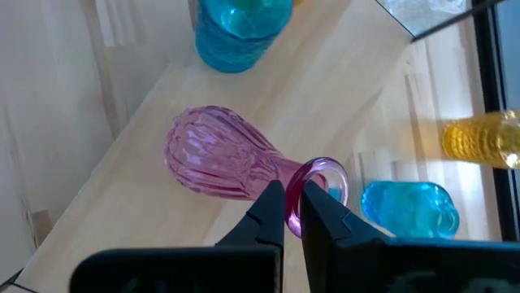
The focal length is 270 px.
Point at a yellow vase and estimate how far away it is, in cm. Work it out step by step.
Position in the image: (481, 137)
Edge pixels: (481, 115), (481, 163)
Size in pixels = 163 - 115 = 48 px
Actual size ≈ 6.0 cm
Distance = focal length × actual size / size in pixels = 270 × 6.0 / 48 = 33.8 cm
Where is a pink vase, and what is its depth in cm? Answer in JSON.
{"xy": [224, 162], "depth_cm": 14.6}
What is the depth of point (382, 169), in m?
0.349
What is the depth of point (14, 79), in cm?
23.8
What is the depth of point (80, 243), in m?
0.216
